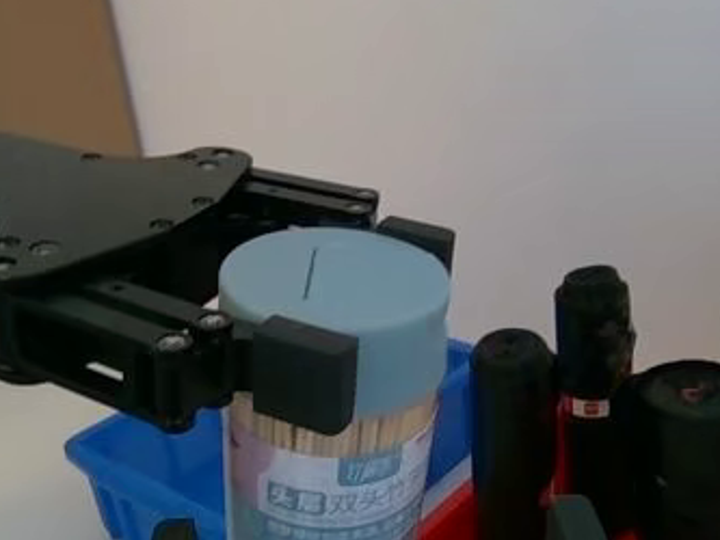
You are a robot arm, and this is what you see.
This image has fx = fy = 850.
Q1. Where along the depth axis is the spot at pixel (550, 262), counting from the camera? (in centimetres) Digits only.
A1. 66.2

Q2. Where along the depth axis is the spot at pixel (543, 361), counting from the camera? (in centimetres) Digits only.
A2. 37.6

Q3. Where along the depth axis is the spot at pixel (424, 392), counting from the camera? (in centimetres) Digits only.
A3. 17.4

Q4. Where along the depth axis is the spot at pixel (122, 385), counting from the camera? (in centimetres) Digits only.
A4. 15.8

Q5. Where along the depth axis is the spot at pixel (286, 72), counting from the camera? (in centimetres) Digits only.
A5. 77.7

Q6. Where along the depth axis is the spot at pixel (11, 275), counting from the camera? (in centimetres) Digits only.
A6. 16.0

